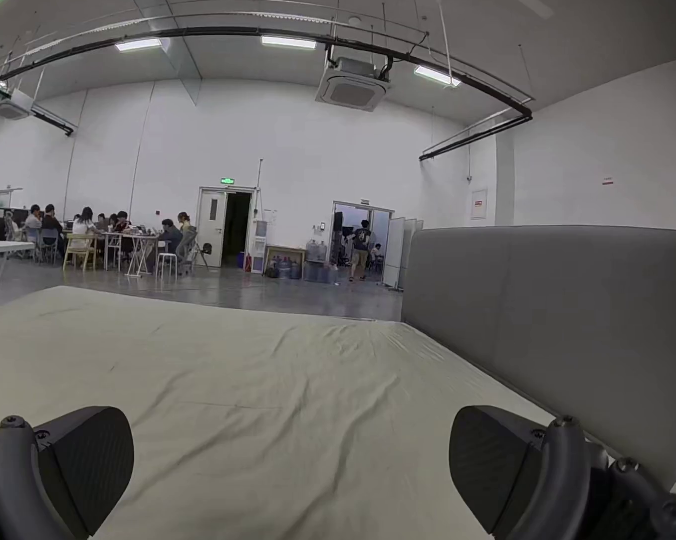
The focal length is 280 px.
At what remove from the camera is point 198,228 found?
23.477 ft

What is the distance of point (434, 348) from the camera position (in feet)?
3.719

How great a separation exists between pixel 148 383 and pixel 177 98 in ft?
29.683

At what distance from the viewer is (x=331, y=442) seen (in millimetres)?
474

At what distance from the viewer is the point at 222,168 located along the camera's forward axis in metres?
7.167

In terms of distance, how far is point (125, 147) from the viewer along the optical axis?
6.242 metres

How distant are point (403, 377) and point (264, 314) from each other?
2.484ft

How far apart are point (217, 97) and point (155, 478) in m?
9.036

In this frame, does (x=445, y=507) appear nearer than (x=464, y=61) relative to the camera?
Yes

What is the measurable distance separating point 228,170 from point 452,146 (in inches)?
255.75

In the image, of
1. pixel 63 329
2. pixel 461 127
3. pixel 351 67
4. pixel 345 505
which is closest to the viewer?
pixel 345 505

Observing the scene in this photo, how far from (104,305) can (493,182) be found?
30.690 feet

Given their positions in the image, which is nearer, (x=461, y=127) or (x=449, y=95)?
(x=449, y=95)

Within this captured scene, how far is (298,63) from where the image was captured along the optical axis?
6196 millimetres

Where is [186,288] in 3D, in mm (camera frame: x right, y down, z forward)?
(-2629, 323, 4490)

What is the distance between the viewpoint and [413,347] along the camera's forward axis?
111.7 cm

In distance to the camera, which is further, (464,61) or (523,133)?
(523,133)

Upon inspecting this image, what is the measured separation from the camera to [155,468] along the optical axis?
0.298 m

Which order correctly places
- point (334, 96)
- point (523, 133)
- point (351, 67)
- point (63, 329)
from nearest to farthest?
point (63, 329), point (351, 67), point (334, 96), point (523, 133)

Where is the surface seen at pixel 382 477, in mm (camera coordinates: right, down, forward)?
(89, 343, 393)

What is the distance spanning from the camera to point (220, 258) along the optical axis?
7424 mm

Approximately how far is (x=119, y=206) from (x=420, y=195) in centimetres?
918.1

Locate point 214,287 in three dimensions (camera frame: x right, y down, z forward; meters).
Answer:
(-2.337, 0.325, 5.066)
